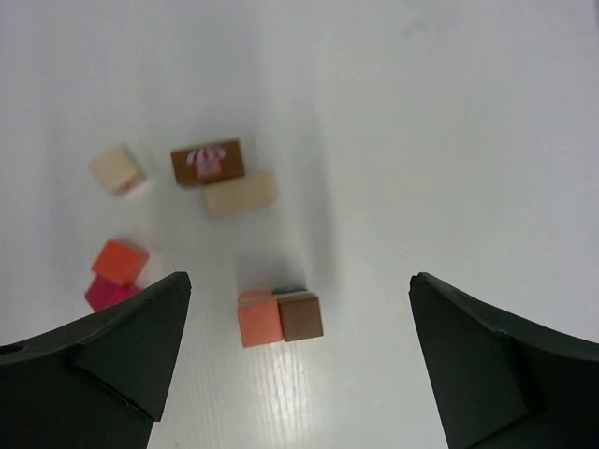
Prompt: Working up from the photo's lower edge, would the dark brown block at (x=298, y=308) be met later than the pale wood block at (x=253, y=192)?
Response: no

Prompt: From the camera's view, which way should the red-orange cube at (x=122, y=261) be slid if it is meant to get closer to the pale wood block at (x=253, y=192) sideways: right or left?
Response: right

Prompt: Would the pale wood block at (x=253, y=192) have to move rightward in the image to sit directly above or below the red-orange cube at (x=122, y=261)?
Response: no

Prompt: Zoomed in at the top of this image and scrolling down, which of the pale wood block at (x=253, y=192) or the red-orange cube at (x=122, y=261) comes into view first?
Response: the pale wood block

